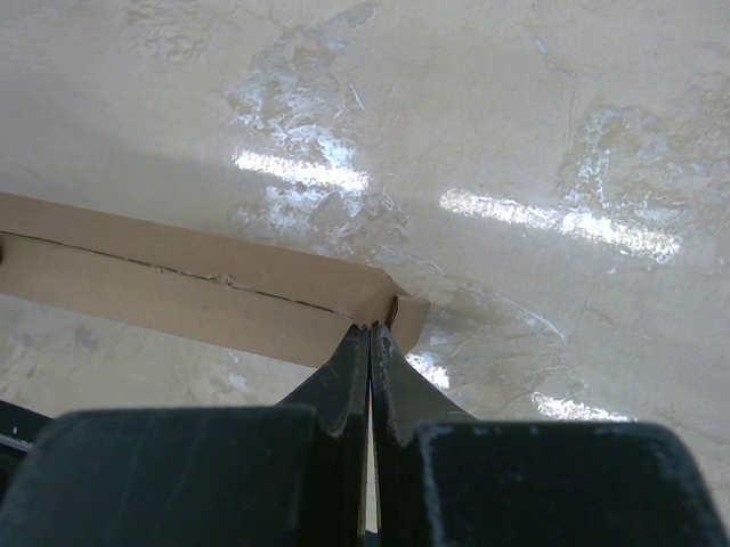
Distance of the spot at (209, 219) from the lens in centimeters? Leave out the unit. 31.4
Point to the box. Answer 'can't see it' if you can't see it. (171, 291)
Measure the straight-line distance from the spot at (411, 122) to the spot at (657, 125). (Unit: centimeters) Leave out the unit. 14.1
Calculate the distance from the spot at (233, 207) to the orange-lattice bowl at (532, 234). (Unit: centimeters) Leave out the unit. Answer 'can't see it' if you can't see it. can't see it
